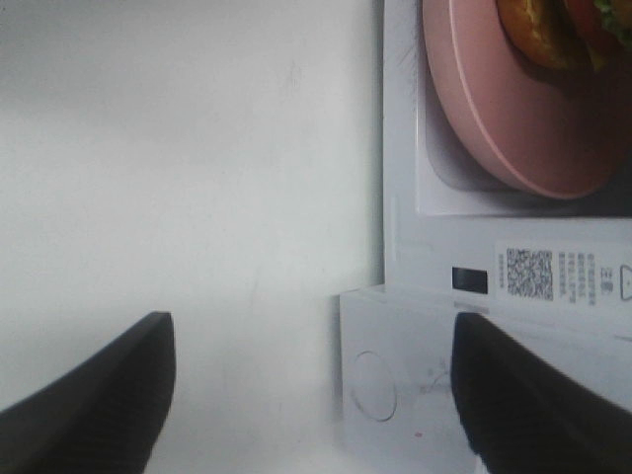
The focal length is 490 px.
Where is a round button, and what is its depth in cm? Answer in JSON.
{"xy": [373, 392], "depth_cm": 26.6}
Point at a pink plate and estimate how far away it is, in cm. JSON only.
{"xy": [547, 130], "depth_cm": 30.7}
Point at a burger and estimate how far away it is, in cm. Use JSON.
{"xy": [560, 34], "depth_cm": 29.3}
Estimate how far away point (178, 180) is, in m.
0.250
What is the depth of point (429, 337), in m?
0.232
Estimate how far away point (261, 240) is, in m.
0.276
